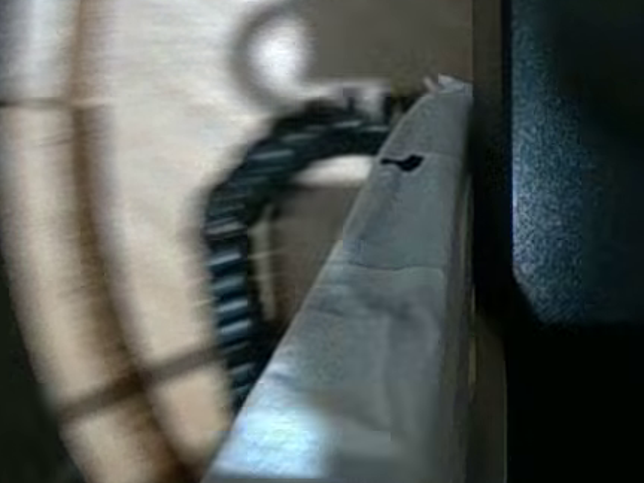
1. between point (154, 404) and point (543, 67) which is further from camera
Point (154, 404)
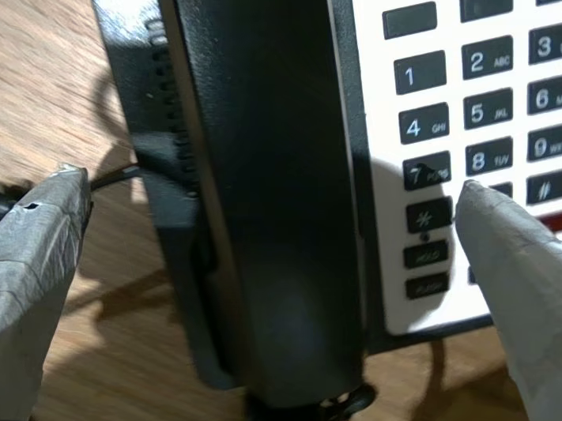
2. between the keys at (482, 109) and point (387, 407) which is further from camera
Point (387, 407)
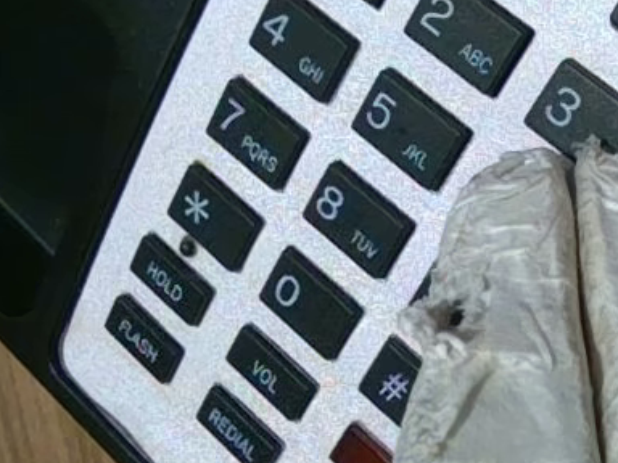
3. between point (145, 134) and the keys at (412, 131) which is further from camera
Point (145, 134)
